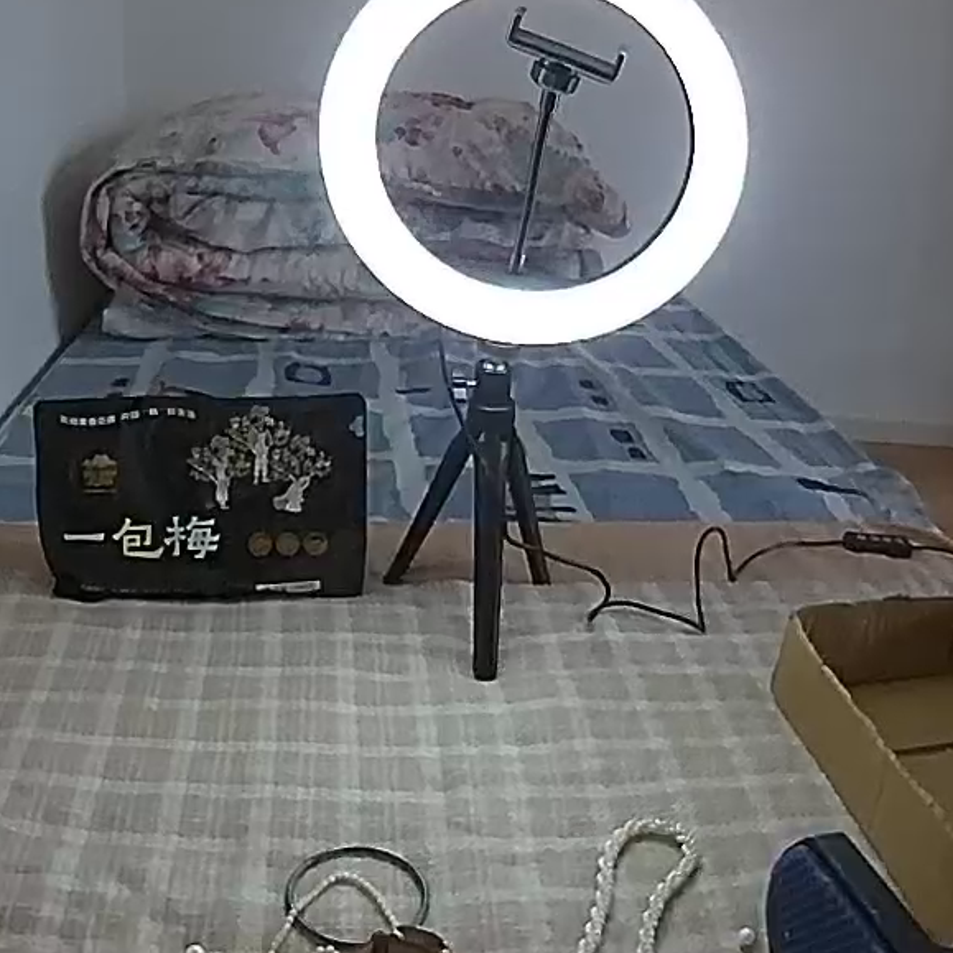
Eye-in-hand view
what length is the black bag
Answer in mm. The overall length of the black bag works out to 236 mm.
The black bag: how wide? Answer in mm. The true width of the black bag is 146 mm.
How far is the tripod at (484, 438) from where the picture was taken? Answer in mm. From the lens, the tripod at (484, 438) is about 669 mm away.
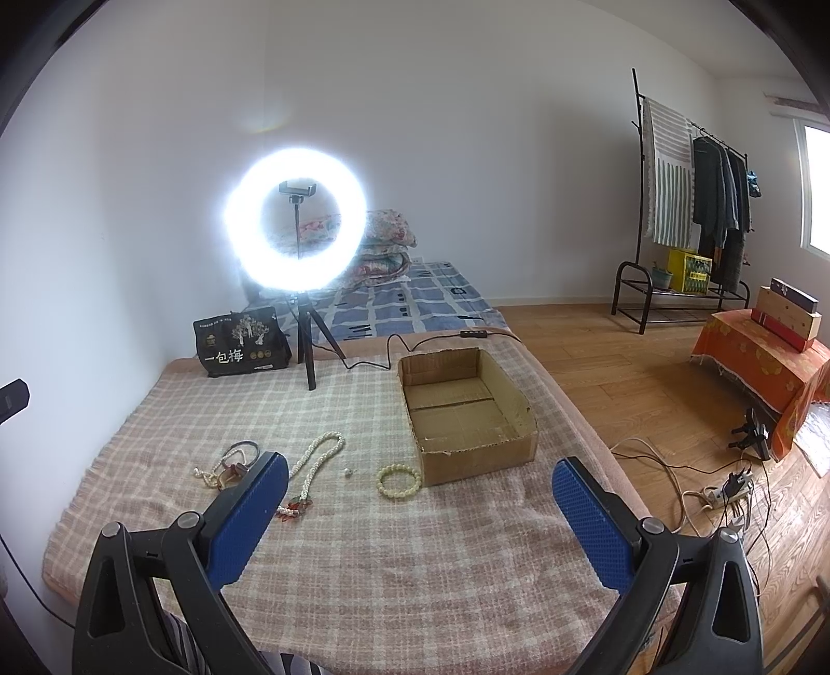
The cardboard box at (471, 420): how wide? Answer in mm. The true width of the cardboard box at (471, 420) is 193 mm.
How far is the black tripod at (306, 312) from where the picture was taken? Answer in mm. From the lens, the black tripod at (306, 312) is about 644 mm away.
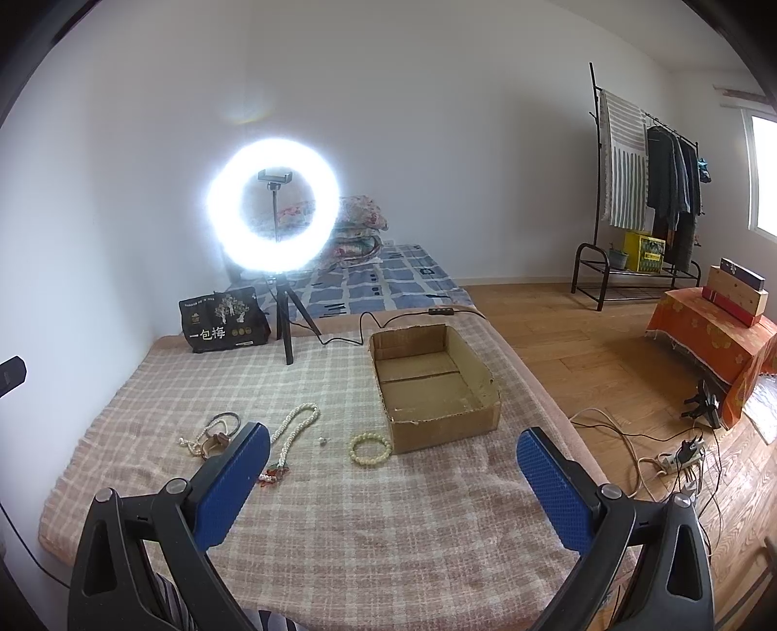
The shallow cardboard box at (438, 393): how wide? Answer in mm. The true width of the shallow cardboard box at (438, 393) is 190 mm.
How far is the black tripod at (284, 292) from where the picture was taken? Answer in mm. From the lens, the black tripod at (284, 292) is about 646 mm away.
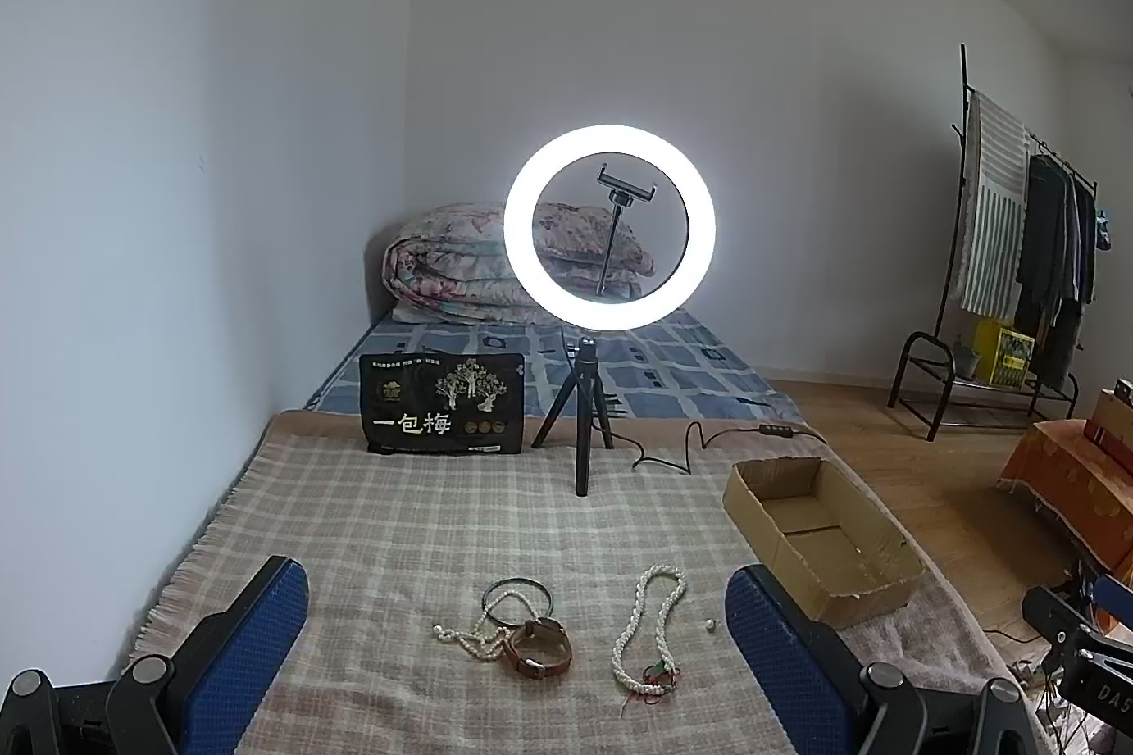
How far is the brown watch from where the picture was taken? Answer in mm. From the lens, the brown watch is about 437 mm away.
